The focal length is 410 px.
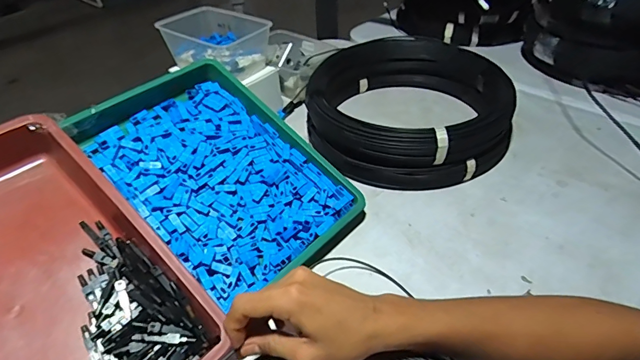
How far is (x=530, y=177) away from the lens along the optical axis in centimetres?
57.7

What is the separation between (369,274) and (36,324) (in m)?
0.340

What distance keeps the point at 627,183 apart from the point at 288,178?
45.7 cm

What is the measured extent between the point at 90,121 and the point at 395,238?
39.9 centimetres

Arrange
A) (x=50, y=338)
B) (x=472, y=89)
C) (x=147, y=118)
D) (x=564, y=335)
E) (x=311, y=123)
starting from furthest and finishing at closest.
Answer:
(x=472, y=89) > (x=311, y=123) > (x=147, y=118) > (x=50, y=338) > (x=564, y=335)

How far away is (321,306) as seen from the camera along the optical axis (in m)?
0.315

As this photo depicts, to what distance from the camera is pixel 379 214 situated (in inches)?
21.61

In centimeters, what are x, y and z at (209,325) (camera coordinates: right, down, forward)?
(-10.8, 14.1, 40.1)

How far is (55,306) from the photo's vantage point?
40.7 centimetres

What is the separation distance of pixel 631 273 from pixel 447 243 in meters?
0.196

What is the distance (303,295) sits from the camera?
31.4 centimetres

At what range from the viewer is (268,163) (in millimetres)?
548

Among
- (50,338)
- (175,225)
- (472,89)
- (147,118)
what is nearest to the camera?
(50,338)

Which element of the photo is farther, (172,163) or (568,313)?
(172,163)

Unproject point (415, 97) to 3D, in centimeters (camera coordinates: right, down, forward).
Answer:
(17.1, -14.8, 74.1)

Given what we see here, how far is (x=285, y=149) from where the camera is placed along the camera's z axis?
1.838ft

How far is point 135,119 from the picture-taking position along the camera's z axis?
0.548 meters

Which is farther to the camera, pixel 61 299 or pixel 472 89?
pixel 472 89

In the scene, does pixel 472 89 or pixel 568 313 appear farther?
pixel 472 89

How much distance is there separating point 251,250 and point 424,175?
250mm

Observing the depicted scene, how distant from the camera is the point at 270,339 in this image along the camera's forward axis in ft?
1.106

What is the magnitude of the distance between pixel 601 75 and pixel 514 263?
0.445 meters

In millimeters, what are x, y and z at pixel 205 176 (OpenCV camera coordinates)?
(-142, -4, 513)
